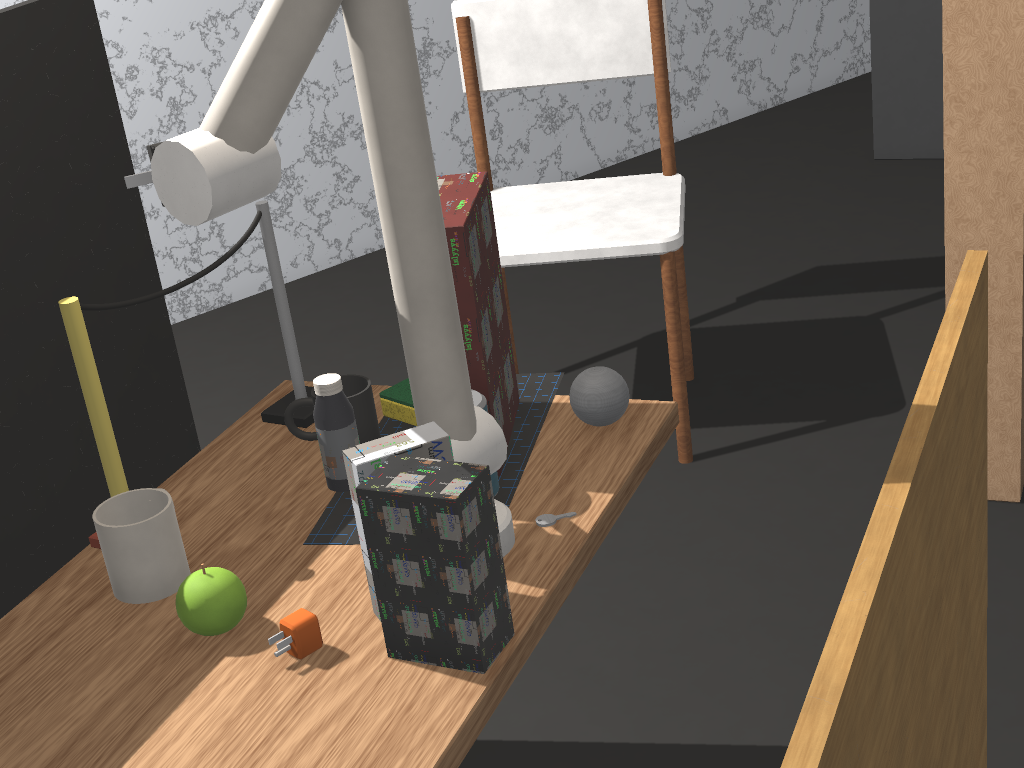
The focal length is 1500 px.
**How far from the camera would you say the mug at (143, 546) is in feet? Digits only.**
4.8

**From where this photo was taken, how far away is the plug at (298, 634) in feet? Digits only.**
4.4

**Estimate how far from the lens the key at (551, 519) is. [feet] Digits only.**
5.0

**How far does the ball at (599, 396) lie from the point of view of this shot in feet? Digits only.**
5.5

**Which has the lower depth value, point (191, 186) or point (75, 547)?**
point (191, 186)

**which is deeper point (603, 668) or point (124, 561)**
point (603, 668)

